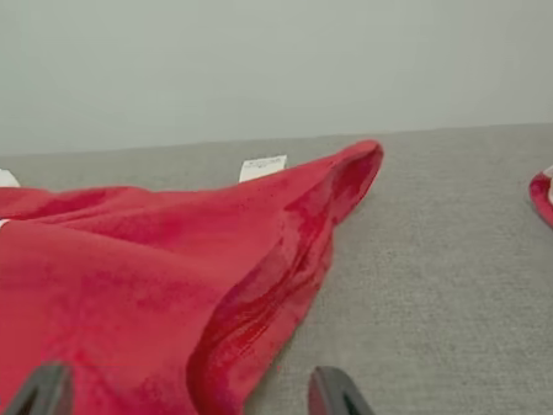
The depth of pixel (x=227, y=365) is 8 in.
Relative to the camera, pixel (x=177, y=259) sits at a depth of 9 in.
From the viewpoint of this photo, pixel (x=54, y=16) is 24 in away.
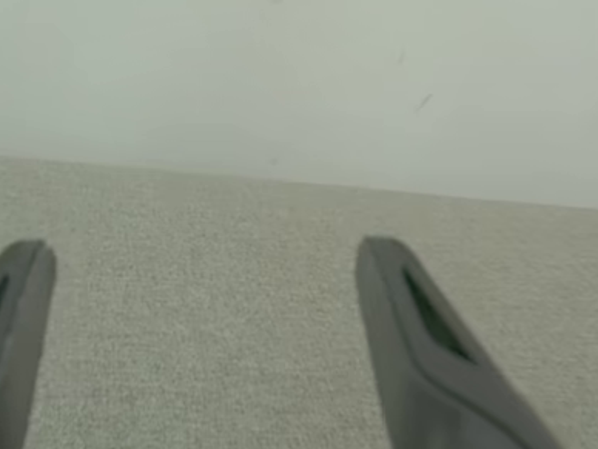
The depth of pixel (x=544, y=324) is 14 in.
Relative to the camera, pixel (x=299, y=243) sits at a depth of 15 in.
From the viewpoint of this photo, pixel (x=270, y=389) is 11 in away.
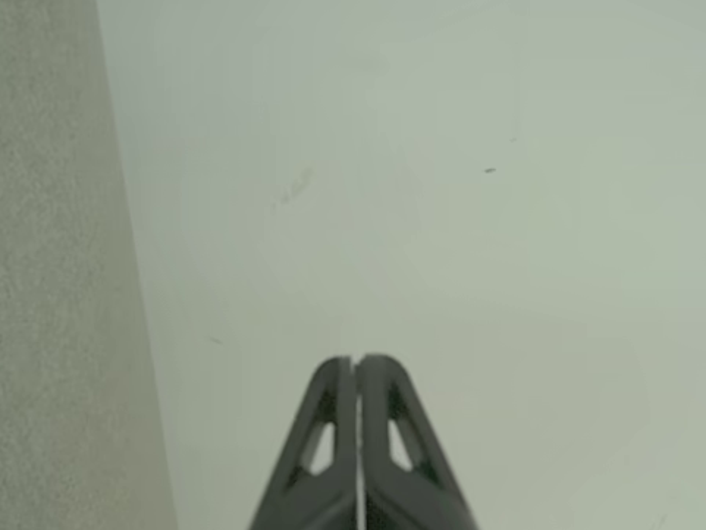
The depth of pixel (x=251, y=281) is 26 in.
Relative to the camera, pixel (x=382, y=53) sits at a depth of 22 in.
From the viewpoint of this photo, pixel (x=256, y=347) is 27 in away.
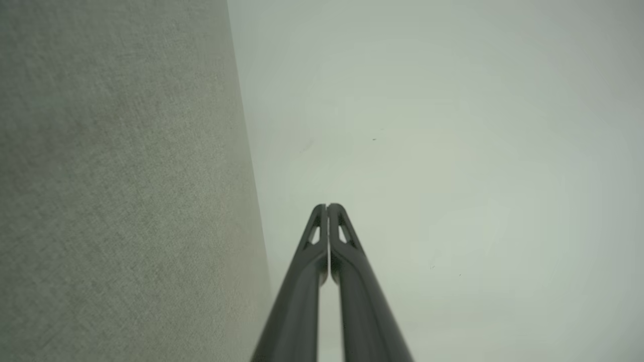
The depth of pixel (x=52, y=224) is 4 in.
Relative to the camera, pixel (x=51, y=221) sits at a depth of 4 in.
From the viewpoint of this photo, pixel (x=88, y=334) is 5 in away.
